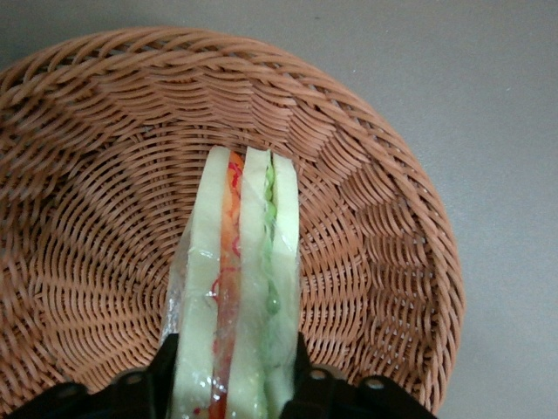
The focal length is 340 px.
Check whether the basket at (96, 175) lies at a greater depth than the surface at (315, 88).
yes
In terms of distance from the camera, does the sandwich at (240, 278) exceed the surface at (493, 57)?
no
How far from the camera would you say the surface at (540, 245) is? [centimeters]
Looks like 23 centimeters.
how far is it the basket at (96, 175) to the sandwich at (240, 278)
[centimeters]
It's about 12 centimeters.
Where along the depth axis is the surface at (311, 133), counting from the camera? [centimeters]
It's 18 centimeters away.
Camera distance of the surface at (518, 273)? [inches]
It's 9 inches away.
